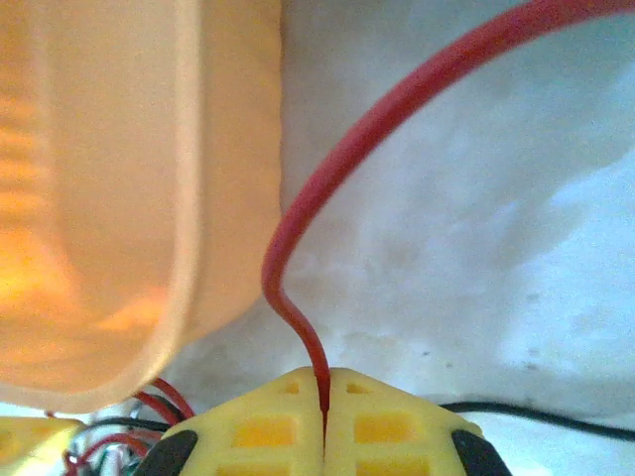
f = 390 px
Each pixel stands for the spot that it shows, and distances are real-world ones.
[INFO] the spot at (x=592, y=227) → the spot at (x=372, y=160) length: 70 mm
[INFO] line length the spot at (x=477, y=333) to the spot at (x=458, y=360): 11 mm
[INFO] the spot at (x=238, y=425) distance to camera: 68 mm
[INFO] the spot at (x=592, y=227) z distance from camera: 112 mm
